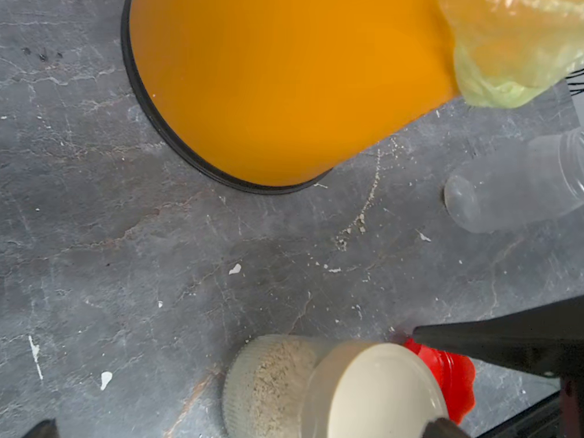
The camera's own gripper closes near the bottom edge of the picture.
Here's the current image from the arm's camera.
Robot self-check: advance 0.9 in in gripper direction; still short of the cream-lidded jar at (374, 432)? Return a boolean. True
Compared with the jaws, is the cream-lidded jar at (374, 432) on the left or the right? Right.
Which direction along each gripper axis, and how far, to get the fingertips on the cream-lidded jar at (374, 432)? Right by 2.5 in; down by 3.1 in; forward by 2.2 in.
